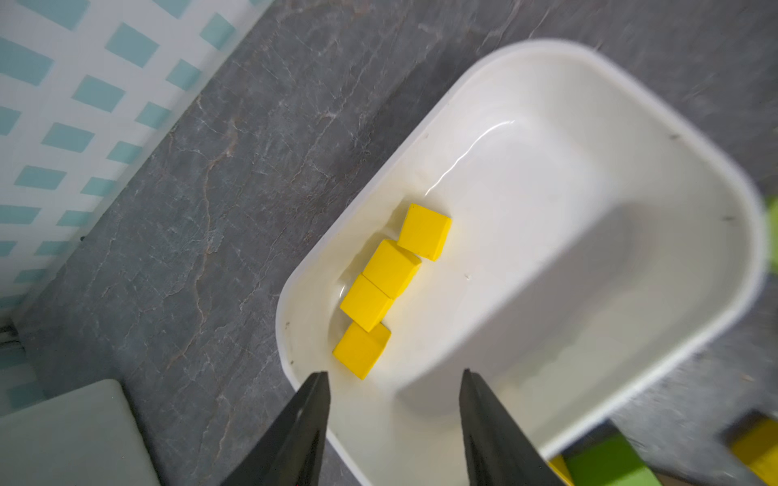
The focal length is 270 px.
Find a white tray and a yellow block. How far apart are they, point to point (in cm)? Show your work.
White tray: at (601, 264), depth ≈ 18.4 cm
Yellow block: at (425, 227), depth ≈ 18.7 cm
Difference in the image plane ≈ 12.1 cm
Depth difference = 18.7 − 18.4 = 0.3 cm
Straight-line distance = √(difference in the image plane² + depth difference²) = √(12.1² + 0.3²) = 12.1 cm
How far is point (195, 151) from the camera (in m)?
0.283
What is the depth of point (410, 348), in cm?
22.2
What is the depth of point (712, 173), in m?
0.120
